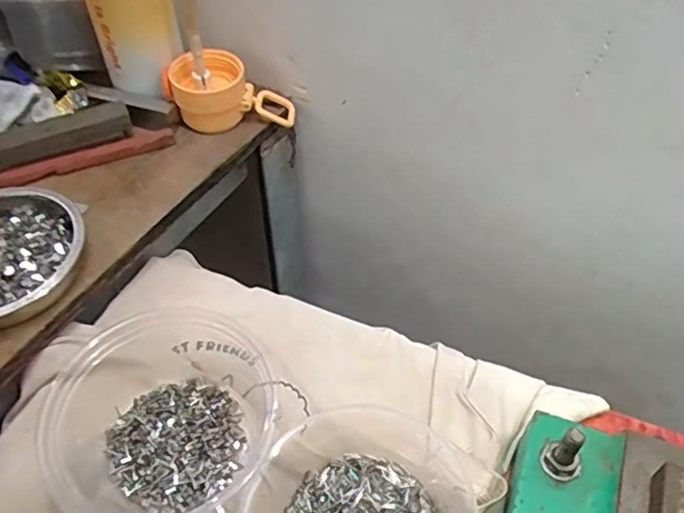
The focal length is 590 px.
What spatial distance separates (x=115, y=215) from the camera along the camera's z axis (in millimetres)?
491

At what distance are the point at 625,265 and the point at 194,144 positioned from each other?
0.403 meters

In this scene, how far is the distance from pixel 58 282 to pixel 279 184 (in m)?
0.265

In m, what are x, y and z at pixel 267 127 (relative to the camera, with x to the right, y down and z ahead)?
(-0.070, -0.121, 0.554)

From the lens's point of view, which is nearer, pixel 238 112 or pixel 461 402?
pixel 461 402

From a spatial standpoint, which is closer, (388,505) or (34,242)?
(388,505)

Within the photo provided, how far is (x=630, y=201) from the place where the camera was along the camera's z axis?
1.542ft

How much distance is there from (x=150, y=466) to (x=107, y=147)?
30.0 centimetres

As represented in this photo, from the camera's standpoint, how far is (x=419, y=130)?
55.2cm

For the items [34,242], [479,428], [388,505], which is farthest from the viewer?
[34,242]

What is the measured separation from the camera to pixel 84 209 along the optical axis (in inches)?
19.66

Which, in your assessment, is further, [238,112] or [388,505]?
[238,112]

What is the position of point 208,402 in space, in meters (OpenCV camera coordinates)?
(-0.091, 0.099, 0.400)

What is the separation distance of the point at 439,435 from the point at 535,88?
262 mm

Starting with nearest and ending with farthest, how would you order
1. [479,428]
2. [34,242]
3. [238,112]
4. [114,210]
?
1. [479,428]
2. [34,242]
3. [114,210]
4. [238,112]

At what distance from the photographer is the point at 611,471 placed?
0.315 meters

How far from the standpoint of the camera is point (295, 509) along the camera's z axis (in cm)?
34.1

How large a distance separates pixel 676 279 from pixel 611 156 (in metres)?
0.130

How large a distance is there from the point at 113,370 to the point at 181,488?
108mm

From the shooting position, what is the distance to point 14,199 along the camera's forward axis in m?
0.482

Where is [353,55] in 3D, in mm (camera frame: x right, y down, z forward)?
(11, -180, 525)

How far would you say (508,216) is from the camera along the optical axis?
1.786 ft

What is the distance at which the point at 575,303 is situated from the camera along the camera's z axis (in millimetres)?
581
